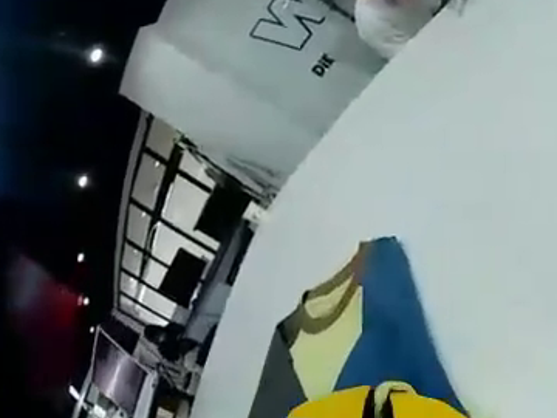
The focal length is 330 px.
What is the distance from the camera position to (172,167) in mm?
4171

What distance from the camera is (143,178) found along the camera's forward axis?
14.430 feet

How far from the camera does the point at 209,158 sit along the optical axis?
286.3 centimetres

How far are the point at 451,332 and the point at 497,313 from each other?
0.111 ft

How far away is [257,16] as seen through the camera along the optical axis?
242.5 centimetres

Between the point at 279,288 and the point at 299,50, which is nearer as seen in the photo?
the point at 279,288

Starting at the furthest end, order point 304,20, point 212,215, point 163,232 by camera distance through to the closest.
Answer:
point 163,232 → point 212,215 → point 304,20

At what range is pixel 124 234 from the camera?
5174 mm

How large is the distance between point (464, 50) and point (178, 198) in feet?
14.368

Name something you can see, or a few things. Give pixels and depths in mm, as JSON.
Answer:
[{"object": "person", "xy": [387, 0], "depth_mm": 1142}]

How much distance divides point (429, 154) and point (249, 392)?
41.7 centimetres

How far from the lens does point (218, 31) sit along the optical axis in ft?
8.351

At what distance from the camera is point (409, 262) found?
0.821 ft

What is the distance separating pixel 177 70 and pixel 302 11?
115.7 centimetres

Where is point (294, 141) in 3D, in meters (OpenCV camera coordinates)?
(0.123, -0.572, 2.762)

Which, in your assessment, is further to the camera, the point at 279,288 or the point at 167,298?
the point at 167,298

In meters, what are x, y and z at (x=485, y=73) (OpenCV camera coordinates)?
(0.231, -0.171, 0.310)

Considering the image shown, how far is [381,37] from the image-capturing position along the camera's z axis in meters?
1.170
